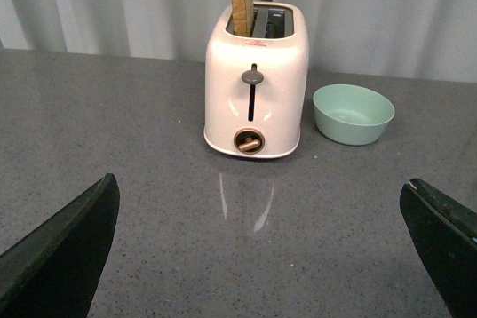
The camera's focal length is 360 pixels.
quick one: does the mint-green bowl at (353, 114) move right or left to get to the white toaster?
left
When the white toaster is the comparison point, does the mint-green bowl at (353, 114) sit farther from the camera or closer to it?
farther
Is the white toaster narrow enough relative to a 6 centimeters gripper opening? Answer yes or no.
No.
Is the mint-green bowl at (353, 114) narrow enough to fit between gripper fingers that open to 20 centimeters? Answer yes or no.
Yes.
